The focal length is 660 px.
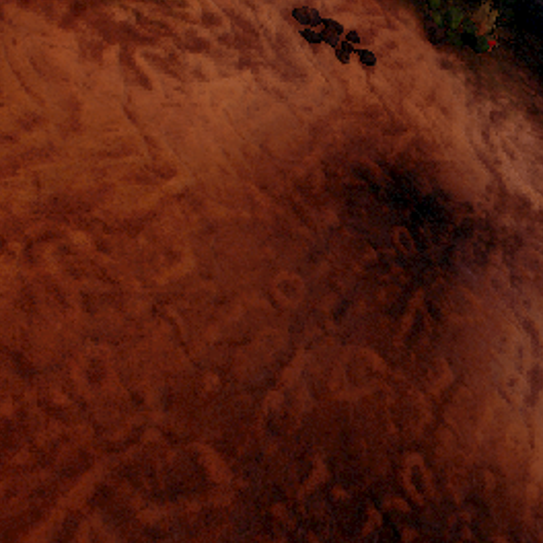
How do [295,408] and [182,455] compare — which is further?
[295,408]

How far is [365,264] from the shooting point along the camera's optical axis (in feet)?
11.2

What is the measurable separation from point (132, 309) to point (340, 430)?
970 millimetres

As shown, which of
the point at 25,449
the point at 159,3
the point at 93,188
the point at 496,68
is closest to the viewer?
the point at 25,449

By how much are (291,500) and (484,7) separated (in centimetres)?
522

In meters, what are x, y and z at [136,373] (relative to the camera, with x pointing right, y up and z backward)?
(-0.47, -0.36, -2.42)

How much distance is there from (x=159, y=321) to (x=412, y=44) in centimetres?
379

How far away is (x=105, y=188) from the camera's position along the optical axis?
283 cm

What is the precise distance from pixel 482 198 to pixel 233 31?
198 cm

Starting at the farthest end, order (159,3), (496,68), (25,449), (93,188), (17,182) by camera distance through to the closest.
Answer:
1. (496,68)
2. (159,3)
3. (93,188)
4. (17,182)
5. (25,449)

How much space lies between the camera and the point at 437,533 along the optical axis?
2671 millimetres

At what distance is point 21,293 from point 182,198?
2.88 feet

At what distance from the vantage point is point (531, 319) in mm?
3898

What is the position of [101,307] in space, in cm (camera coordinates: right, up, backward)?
(-61, -13, -250)

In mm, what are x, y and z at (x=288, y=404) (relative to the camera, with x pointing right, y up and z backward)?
(81, -529, -2662)

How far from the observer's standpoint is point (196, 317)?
105 inches

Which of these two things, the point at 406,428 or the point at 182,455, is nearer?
the point at 182,455

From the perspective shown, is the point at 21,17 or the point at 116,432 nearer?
the point at 116,432

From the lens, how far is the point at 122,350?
2.45m

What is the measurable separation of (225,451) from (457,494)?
43.0 inches

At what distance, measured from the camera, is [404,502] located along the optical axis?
2.65 metres

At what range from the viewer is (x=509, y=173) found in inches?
190

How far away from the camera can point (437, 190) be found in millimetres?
4193
